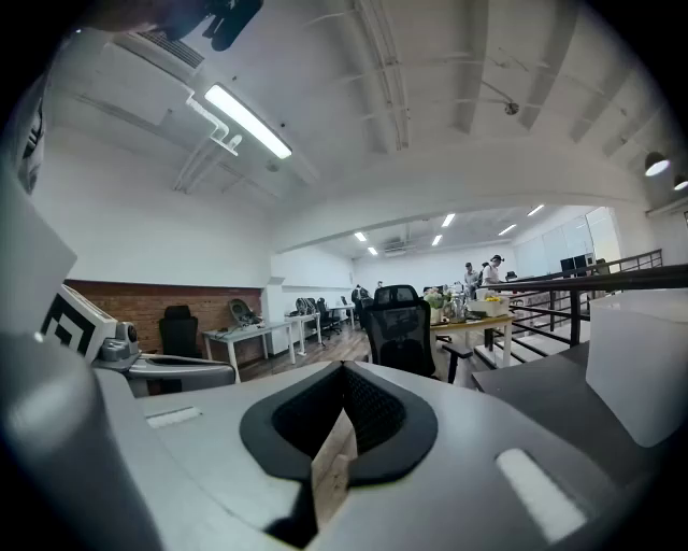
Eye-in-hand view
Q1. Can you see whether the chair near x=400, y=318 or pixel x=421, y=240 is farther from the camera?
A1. Between the chair near x=400, y=318 and pixel x=421, y=240, the more distant from the lens is pixel x=421, y=240.

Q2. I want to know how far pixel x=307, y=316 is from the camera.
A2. In camera coordinates, pixel x=307, y=316 has a depth of 346 cm.

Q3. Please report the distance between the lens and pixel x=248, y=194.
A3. Pixel x=248, y=194 is at a depth of 273 cm.

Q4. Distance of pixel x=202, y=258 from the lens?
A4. The estimated depth of pixel x=202, y=258 from the camera is 198 cm.

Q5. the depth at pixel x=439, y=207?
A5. Pixel x=439, y=207 lies at roughly 213 cm from the camera.

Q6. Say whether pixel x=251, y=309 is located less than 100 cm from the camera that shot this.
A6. No.

